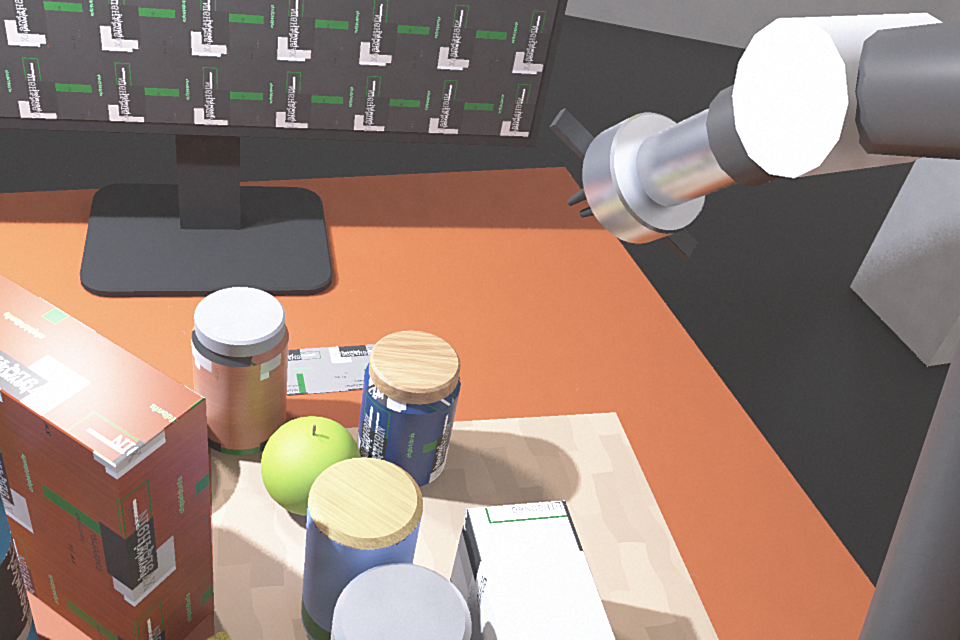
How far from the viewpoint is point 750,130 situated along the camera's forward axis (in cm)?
47.7

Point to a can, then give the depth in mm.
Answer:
(355, 532), 518 mm

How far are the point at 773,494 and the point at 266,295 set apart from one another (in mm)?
431

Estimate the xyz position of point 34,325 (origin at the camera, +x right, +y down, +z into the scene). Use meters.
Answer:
(-0.238, 0.003, 0.500)

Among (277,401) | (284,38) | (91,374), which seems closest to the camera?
(91,374)

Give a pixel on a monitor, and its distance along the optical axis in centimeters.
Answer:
[262, 92], 80.2 centimeters

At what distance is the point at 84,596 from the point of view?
54.4 cm

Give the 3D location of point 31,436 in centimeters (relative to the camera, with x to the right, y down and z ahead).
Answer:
(-22.6, 5.9, 47.1)

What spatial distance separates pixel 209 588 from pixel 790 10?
3.302m

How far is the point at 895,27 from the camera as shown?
0.444 m

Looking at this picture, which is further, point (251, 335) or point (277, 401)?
point (277, 401)

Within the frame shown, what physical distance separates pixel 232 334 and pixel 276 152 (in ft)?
6.056

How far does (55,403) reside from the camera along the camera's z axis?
0.461m

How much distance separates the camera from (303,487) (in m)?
0.630

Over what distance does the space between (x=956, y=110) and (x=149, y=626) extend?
48.7 centimetres

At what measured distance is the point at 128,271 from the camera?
0.827 m

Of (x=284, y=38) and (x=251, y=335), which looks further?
(x=284, y=38)

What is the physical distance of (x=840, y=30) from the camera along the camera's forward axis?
429 mm

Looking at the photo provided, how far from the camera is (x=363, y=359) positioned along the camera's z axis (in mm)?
802
